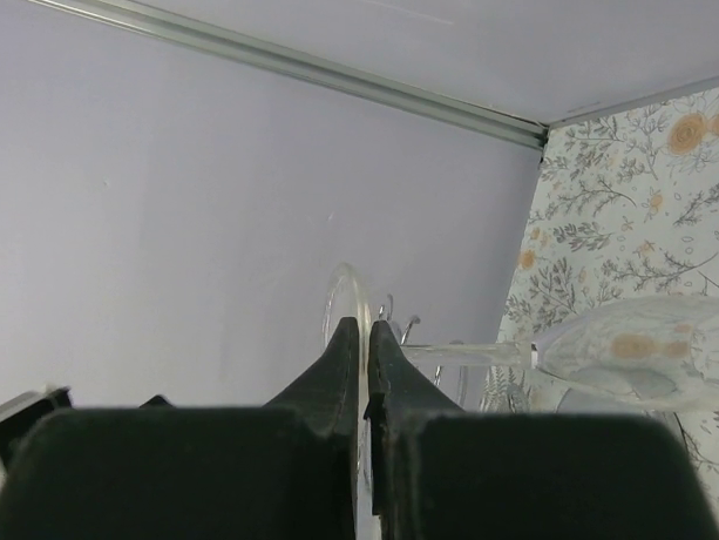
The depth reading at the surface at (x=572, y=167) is 587 mm.
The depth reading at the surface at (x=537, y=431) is 33 mm.
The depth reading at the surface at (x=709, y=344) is 226 mm.
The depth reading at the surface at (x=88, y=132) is 614 mm.
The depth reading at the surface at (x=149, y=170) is 634 mm.
